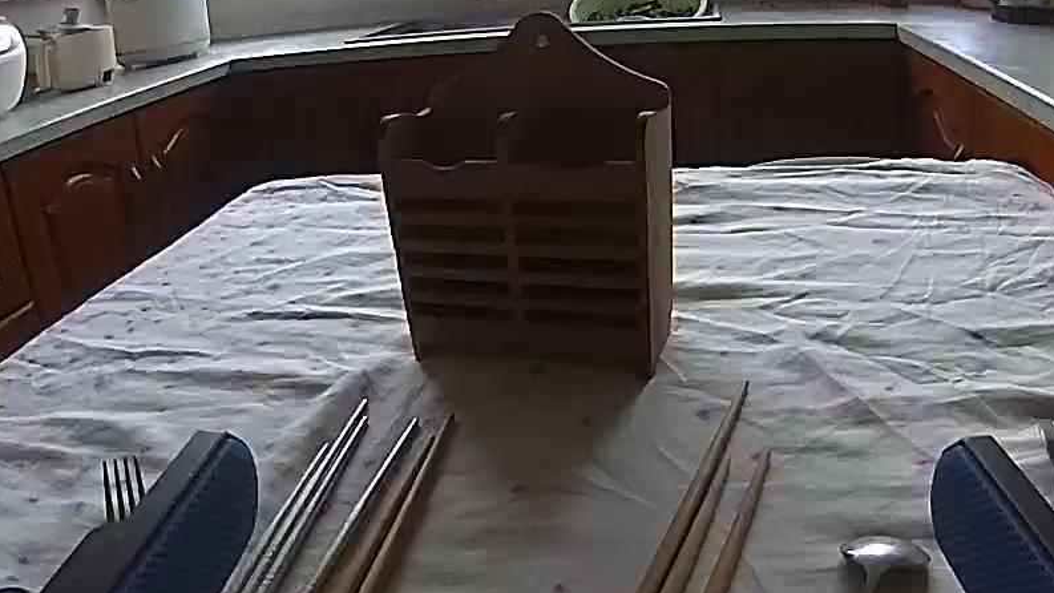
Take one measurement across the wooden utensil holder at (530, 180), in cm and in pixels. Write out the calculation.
True span ≈ 19.0 cm
Edge pixels: (526, 17), (526, 355)
Apparent span = 355 - 17 = 338 px
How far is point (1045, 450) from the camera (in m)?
0.318
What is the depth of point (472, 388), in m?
0.425
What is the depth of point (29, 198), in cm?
110.9
